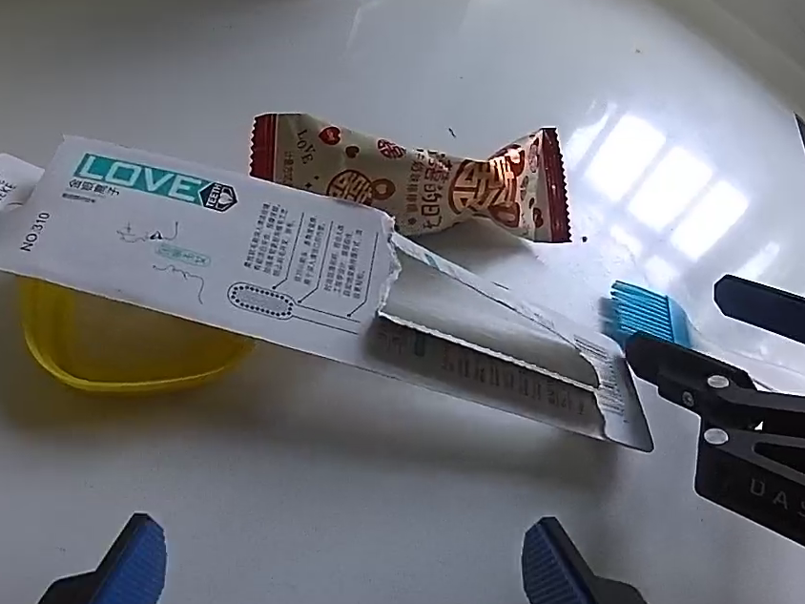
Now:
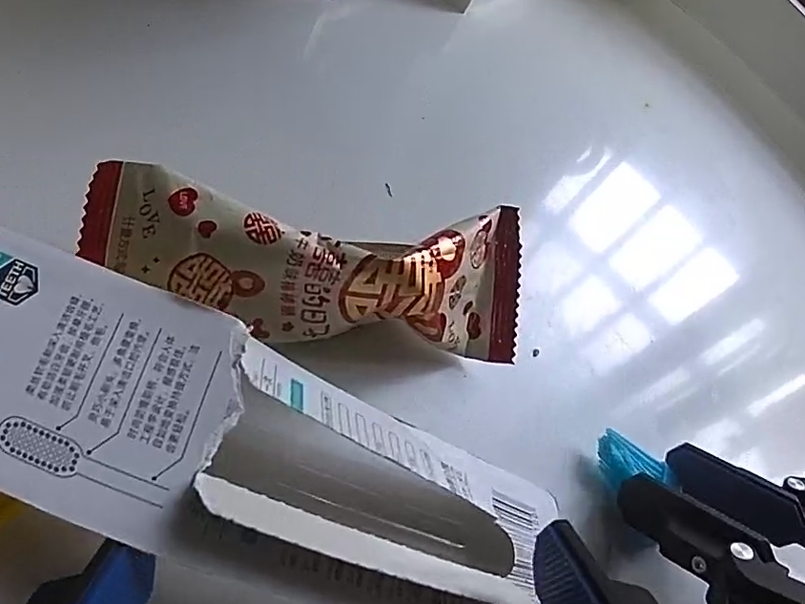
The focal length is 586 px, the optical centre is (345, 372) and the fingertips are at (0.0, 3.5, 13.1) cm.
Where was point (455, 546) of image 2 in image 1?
[557, 366]
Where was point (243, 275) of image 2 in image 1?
[380, 182]
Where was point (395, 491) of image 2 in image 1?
[511, 318]
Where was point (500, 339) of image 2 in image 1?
[558, 226]
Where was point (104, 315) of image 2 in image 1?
[290, 214]
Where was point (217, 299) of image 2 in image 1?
[363, 201]
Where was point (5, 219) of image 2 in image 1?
[193, 159]
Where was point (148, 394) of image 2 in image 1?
[333, 262]
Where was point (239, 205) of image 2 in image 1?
[370, 135]
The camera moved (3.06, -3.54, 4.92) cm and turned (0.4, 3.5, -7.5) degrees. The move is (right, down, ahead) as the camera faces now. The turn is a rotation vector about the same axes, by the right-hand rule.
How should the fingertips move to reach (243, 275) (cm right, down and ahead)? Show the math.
Match in image 1: (380, 182)
Lens distortion: small
Without the rotation = (380, 182) rotated by (-0.4, -3.5, 7.5) degrees = (368, 191)
Disparity in x = 368 - 243 = 125 px
Pixels from centre = 368 - 345 = 23 px
Depth = (focal length * move right - pixels from centre * move ahead) / disparity = (586 * 3.06 - 23 * 4.92) / 125 = (1793.16 - 113.16) / 125 = 1680 / 125 = 13.4 cm
Right of the camera = (x - centre x) * depth / focal length = (243 - 345) * 13.4 / 586 = -2.3 cm
Down from the camera = (y - centre y) * depth / focal length = (275 - 372) * 13.4 / 586 = -2.2 cm
Offset = (right, down, depth) - fingertips = (-2.3, -2.2, 13.4) - (0.0, 3.5, 13.1) = (-2.3, -5.7, 0.3) cm
Is that point where the fingertips would close? no
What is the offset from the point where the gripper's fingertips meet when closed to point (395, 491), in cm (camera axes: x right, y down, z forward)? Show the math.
Match in image 1: (511, 318)
Lens distortion: small
Without the rotation = (511, 318) rotated by (-0.4, -3.5, 7.5) degrees = (478, 342)
Disparity in y = 342 - 491 = -149 px
Pixels from centre = 342 - 372 = -30 px
Depth = (focal length * move down - pixels from centre * move ahead) / disparity = (586 * (-3.54) - (-30) * 4.92) / (-149) = (-2074.44 - (-147.6)) / (-149) = -1926.84 / (-149) = 12.9 cm
Right of the camera = (x - centre x) * depth / focal length = (395 - 345) * 12.9 / 586 = 1.1 cm
Down from the camera = (y - centre y) * depth / focal length = (491 - 372) * 12.9 / 586 = 2.6 cm
Offset = (right, down, depth) - fingertips = (1.1, 2.6, 12.9) - (0.0, 3.5, 13.1) = (1.1, -0.9, -0.2) cm
Is that point where the fingertips would close? yes
